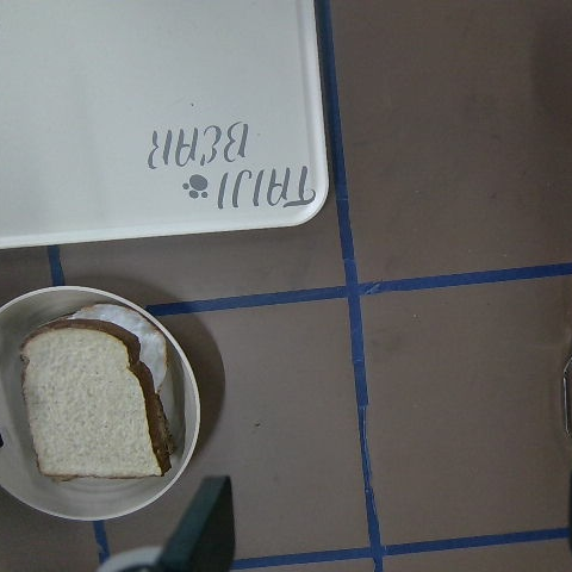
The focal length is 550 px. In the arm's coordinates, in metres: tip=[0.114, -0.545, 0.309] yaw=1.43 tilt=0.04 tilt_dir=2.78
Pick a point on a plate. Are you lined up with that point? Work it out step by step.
Plate: pixel (80, 499)
Where the gripper would land: (368, 328)
Error right in the picture: about -0.252 m
Error up in the picture: about -0.143 m
Picture right, in the arm's axes = (cos(yaw), sin(yaw)) = (cos(1.43), sin(1.43)) = (0.140, 0.990)
Picture up, in the arm's axes = (-sin(yaw), cos(yaw)) = (-0.990, 0.140)
Move = error right * picture right + error up * picture up = -0.252 * (0.140, 0.990) + (-0.143) * (-0.990, 0.140) = (0.106, -0.270) m
New position = tip + move = (0.114, -0.545) + (0.106, -0.270) = (0.220, -0.815) m
Distance to move = sqrt(0.106^2 + (-0.270)^2) = 0.290 m
Lined up (within 0.02 m)? 0.290 >= 0.02, so no
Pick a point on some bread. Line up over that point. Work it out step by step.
Bread: pixel (93, 404)
Where the gripper would land: (368, 328)
Error right in the picture: about -0.220 m
Error up in the picture: about -0.050 m
Picture right, in the arm's axes = (cos(yaw), sin(yaw)) = (cos(1.43), sin(1.43)) = (0.140, 0.990)
Picture up, in the arm's axes = (-sin(yaw), cos(yaw)) = (-0.990, 0.140)
Move = error right * picture right + error up * picture up = -0.220 * (0.140, 0.990) + (-0.050) * (-0.990, 0.140) = (0.019, -0.225) m
New position = tip + move = (0.114, -0.545) + (0.019, -0.225) = (0.133, -0.770) m
Distance to move = sqrt(0.019^2 + (-0.225)^2) = 0.226 m
Lined up to begin with (within 0.02 m)? 0.226 >= 0.02, so no
